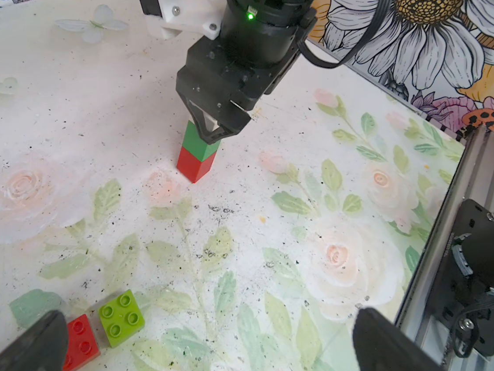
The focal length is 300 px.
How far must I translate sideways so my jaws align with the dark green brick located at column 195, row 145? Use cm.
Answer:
2.2cm to the left
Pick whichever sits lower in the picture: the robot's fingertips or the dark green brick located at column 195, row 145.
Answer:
the robot's fingertips
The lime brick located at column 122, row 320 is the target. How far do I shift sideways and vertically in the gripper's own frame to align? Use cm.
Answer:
7.8cm to the left, 14.0cm down
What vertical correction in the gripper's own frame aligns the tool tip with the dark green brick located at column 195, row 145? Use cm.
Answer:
5.0cm down
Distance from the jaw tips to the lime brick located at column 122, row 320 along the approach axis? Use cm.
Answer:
10.6cm
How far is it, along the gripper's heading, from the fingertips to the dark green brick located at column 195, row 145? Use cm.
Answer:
24.5cm
